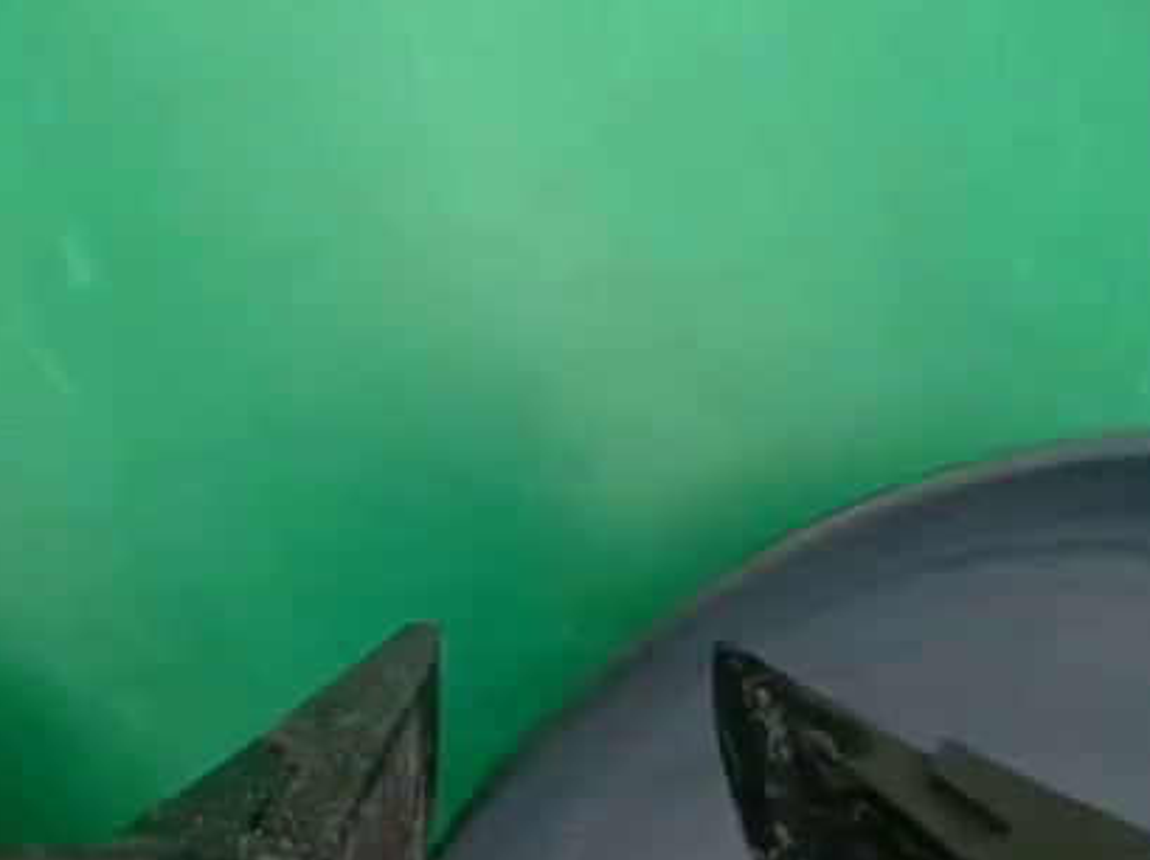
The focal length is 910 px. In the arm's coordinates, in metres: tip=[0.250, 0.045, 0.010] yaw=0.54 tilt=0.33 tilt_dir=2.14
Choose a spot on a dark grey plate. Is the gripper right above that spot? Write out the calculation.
Dark grey plate: pixel (1086, 608)
Spot straight below the gripper: (559, 639)
Error right in the picture ≈ 0.070 m
Error up in the picture ≈ 0.004 m
Picture right, in the arm's axes = (cos(yaw), sin(yaw)) = (cos(0.54), sin(0.54)) = (0.858, 0.514)
Picture up, in the arm's axes = (-sin(yaw), cos(yaw)) = (-0.514, 0.858)
Move = error right * picture right + error up * picture up = 0.070 * (0.858, 0.514) + 0.004 * (-0.514, 0.858) = (0.058, 0.039) m
Goal = tip + move = (0.250, 0.045) + (0.058, 0.039) = (0.308, 0.084) m
Length of the move = sqrt(0.058^2 + 0.039^2) = 0.070 m
Lined up (within 0.02 m)? 0.070 >= 0.02, so no
